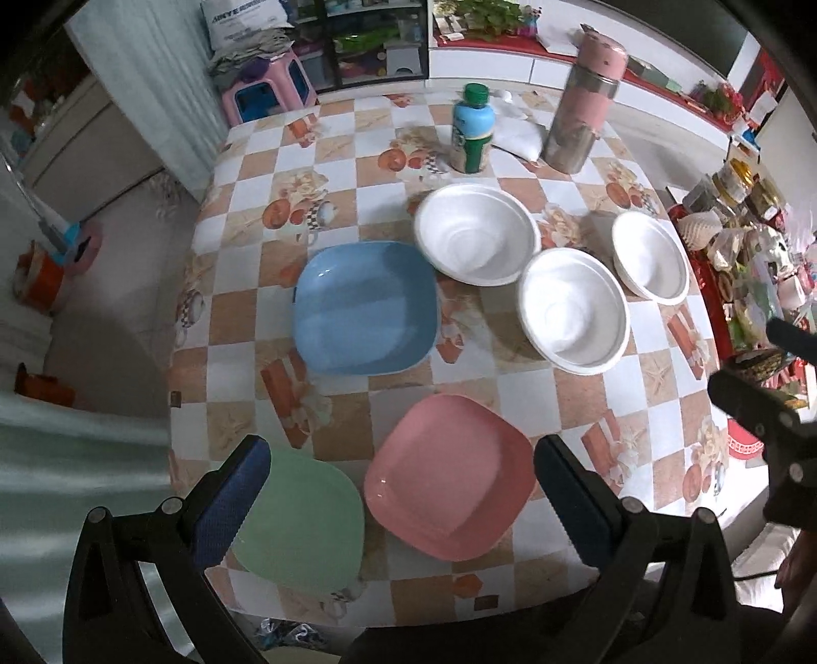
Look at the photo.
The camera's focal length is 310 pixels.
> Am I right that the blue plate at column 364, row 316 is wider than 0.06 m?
yes
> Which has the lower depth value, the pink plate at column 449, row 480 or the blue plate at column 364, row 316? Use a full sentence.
Checking the pink plate at column 449, row 480 against the blue plate at column 364, row 316, the one with less depth is the pink plate.
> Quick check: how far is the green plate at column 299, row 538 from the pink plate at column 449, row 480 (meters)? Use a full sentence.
distance from the green plate at column 299, row 538 to the pink plate at column 449, row 480 is roughly 0.158 m
